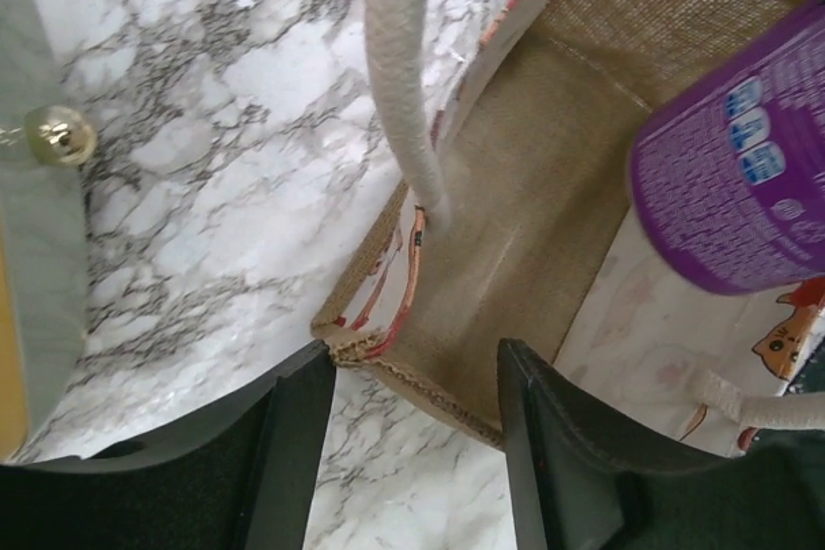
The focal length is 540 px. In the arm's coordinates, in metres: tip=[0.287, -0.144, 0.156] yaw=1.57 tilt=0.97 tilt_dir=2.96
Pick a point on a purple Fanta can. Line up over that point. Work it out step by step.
Purple Fanta can: pixel (752, 168)
Spot straight below the gripper: (359, 339)
Gap right in the picture ~ 0.069 m
Gap up in the picture ~ 0.042 m
Picture right, in the arm's axes = (cos(yaw), sin(yaw)) = (cos(1.57), sin(1.57)) = (0.001, 1.000)
Picture up, in the arm's axes = (-sin(yaw), cos(yaw)) = (-1.000, 0.001)
Move = gap right * picture right + gap up * picture up = 0.069 * (0.001, 1.000) + 0.042 * (-1.000, 0.001) = (-0.042, 0.069) m
Target = tip + move = (0.287, -0.144) + (-0.042, 0.069) = (0.245, -0.075) m
Distance to move = sqrt((-0.042)**2 + 0.069**2) = 0.081 m
Lined up before moving (within 0.02 m)? 0.081 >= 0.02, so no
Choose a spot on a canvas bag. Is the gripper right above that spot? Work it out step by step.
Canvas bag: pixel (519, 199)
Spot straight below the gripper: (359, 339)
Gap right in the picture ~ 0.090 m
Gap up in the picture ~ 0.078 m
Picture right, in the arm's axes = (cos(yaw), sin(yaw)) = (cos(1.57), sin(1.57)) = (0.001, 1.000)
Picture up, in the arm's axes = (-sin(yaw), cos(yaw)) = (-1.000, 0.001)
Move = gap right * picture right + gap up * picture up = 0.090 * (0.001, 1.000) + 0.078 * (-1.000, 0.001) = (-0.078, 0.090) m
Target = tip + move = (0.287, -0.144) + (-0.078, 0.090) = (0.209, -0.054) m
Distance to move = sqrt((-0.078)**2 + 0.090**2) = 0.119 m
Lined up (within 0.02 m)? 0.119 >= 0.02, so no
